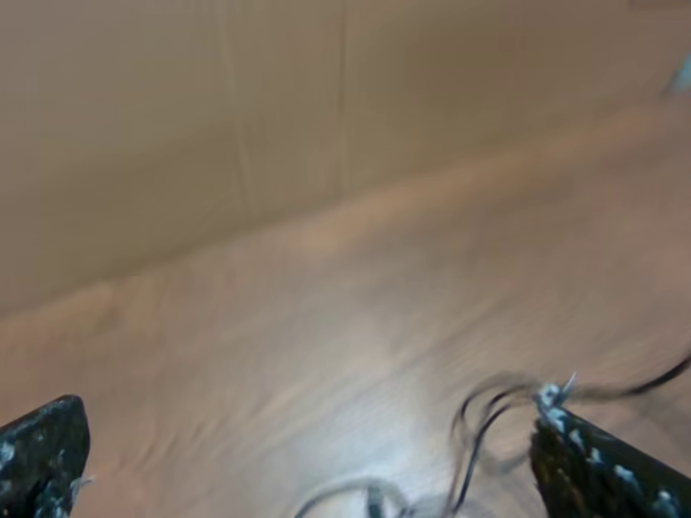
What depth would a depth sensor at the camera report for the point at 521,384 (metres)?
Answer:
0.611 meters
Less than 0.23 meters from the camera: is that where the point at 314,426 is? Return a boolean.
Answer:
false
Estimate the camera's range to the point at 549,58. Measure in metres.
Answer:
0.707 meters
The point at 598,356 is how far from the camera (metres)?
Answer:
0.640 meters
